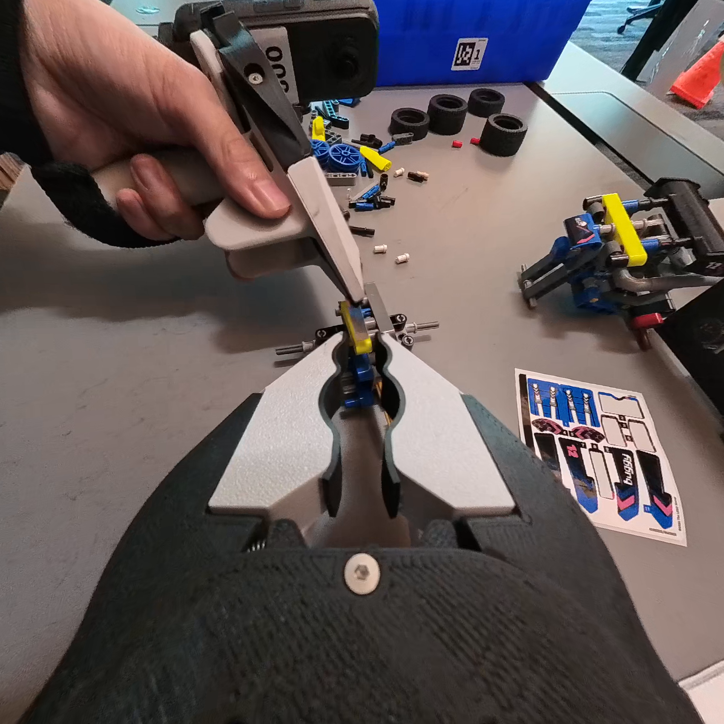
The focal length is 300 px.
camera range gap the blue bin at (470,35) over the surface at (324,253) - 22.2 centimetres
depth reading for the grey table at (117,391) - 17.4 centimetres
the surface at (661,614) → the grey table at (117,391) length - 29.2 centimetres
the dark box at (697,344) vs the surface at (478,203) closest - the dark box at (697,344)
